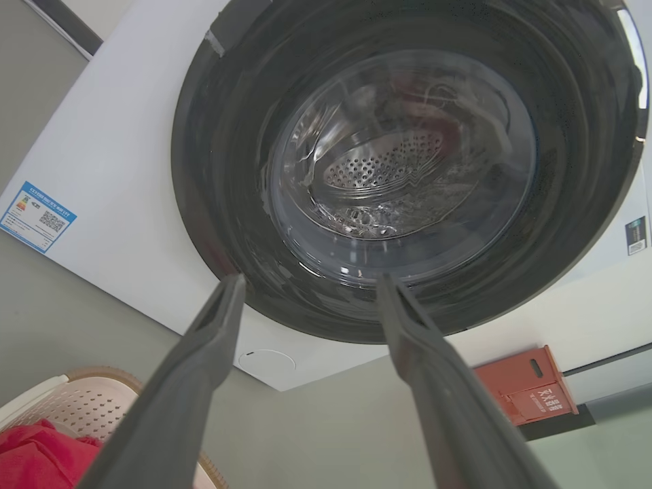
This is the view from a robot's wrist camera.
Relative to the camera, the red-orange box at x=526, y=387 sits at a depth of 1227 mm.
The range from the camera to the point at x=134, y=99 is 291 mm.
From the camera's viewpoint, the closer of the point at x=212, y=65 and the basket at x=79, y=400 is the point at x=212, y=65.
Comparing how far the point at x=132, y=269 and the point at x=532, y=310 are from the camera, the farther is the point at x=532, y=310.
In this image, the depth of the point at x=454, y=130 is roughly 356 mm.
In this photo, of the point at x=449, y=124 and the point at x=296, y=50, the one closer to the camera is the point at x=296, y=50.
